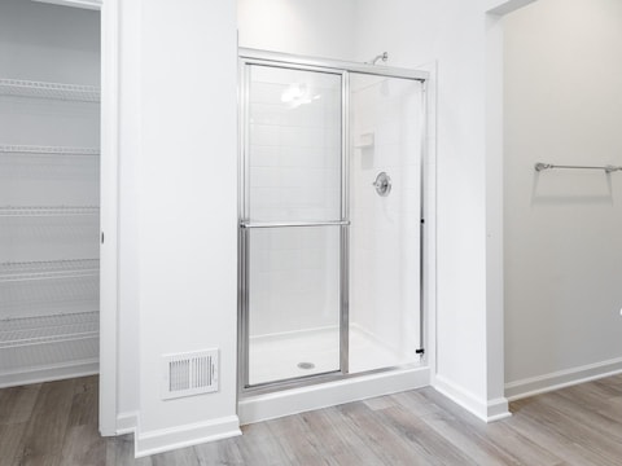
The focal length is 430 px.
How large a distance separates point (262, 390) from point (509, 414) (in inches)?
52.6

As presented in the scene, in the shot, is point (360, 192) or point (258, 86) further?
point (360, 192)

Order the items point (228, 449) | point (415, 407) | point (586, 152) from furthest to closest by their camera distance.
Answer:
1. point (586, 152)
2. point (415, 407)
3. point (228, 449)

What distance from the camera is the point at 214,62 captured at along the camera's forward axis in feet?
6.53

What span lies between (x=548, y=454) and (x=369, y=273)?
1.57 m

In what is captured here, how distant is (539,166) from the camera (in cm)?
263

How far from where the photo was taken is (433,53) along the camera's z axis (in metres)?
2.71

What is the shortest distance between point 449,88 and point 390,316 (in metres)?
1.55

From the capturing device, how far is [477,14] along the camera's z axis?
2.36m

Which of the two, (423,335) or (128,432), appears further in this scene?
(423,335)

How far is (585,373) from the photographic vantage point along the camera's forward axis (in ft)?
9.43

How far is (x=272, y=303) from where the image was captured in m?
3.10

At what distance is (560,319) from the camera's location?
2.80 metres

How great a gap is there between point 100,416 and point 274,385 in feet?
2.93

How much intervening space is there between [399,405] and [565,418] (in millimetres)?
845

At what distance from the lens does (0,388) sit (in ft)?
8.22

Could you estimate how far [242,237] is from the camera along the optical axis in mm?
2254

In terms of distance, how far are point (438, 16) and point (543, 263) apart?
1634 millimetres

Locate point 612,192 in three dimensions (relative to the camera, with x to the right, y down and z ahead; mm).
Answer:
(1994, -272, 2996)

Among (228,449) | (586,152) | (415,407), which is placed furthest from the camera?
(586,152)

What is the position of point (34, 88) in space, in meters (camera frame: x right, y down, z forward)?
(-1.70, -0.89, 2.51)

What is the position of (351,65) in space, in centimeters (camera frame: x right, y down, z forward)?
(23, -98, 251)

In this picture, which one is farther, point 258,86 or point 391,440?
point 258,86
